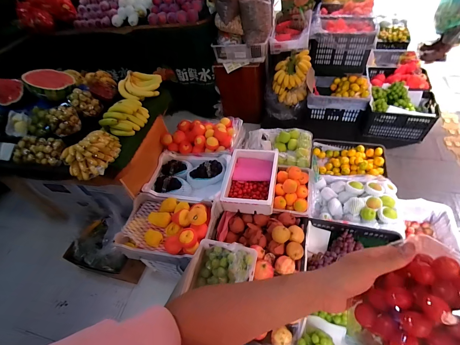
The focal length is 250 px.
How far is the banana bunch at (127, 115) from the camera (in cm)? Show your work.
Edges: (110, 133), (140, 102)
Actual size ≈ 24.5 cm
Apparent size = √((140 − 110)² + (133 − 102)²) = 43 px
Depth = focal length × actual size / apparent size = 250 × 24.5 / 43 = 142.4 cm
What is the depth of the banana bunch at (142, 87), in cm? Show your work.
Edges: (117, 86), (159, 92)
Actual size ≈ 26.5 cm
Apparent size = √((159 − 117)² + (92 − 86)²) = 42 px
Depth = focal length × actual size / apparent size = 250 × 26.5 / 42 = 157.7 cm
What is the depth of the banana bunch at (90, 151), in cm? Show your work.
Edges: (69, 171), (119, 140)
Actual size ≈ 29.1 cm
Apparent size = √((119 − 69)² + (171 − 140)²) = 59 px
Depth = focal length × actual size / apparent size = 250 × 29.1 / 59 = 123.3 cm
